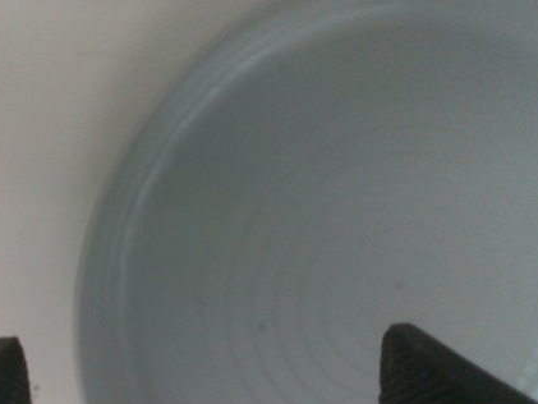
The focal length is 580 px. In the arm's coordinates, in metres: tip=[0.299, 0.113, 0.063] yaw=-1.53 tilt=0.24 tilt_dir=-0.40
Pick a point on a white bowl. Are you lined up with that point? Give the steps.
White bowl: at (352, 192)
Going straight down, the gripper lands at: (189, 303)
Gap right in the image ≈ 0.048 m
Gap up in the image ≈ 0.029 m
Image right, in the arm's axes = (cos(yaw), sin(yaw)) = (cos(-1.53), sin(-1.53)) = (0.041, -0.999)
Image up, in the arm's axes = (-sin(yaw), cos(yaw)) = (0.999, 0.041)
Move = gap right · image right + gap up · image up = 0.048 · (0.041, -0.999) + 0.029 · (0.999, 0.041) = (0.031, -0.047) m
New position = tip + move = (0.299, 0.113) + (0.031, -0.047) = (0.330, 0.066) m
Length of the move = √(0.031² + (-0.047)²) = 0.056 m
Lined up (within 0.02 m)? 0.056 ≥ 0.02, so no
